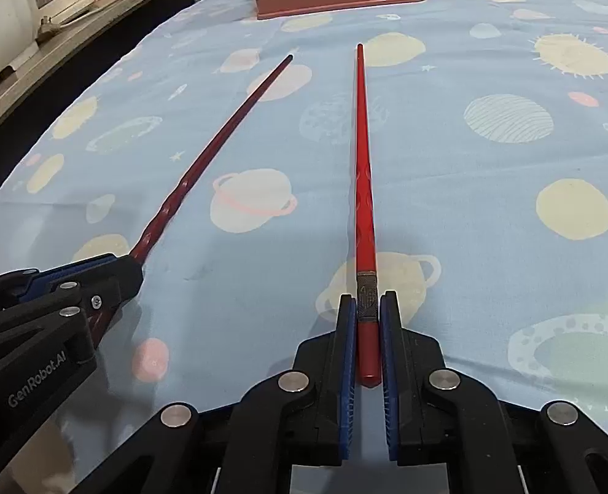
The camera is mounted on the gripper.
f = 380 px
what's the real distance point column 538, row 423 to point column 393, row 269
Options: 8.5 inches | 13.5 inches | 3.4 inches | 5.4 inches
3.4 inches
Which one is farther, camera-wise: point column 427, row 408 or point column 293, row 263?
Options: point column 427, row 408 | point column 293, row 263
point column 293, row 263
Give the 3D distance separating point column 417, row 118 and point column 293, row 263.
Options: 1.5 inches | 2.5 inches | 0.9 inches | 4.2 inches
4.2 inches
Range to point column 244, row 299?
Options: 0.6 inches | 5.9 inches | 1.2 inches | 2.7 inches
5.9 inches
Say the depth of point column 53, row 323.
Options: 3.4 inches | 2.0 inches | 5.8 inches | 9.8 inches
3.4 inches
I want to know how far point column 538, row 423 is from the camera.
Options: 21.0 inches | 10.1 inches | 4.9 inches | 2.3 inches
2.3 inches
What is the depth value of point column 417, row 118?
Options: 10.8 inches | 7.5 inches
7.5 inches
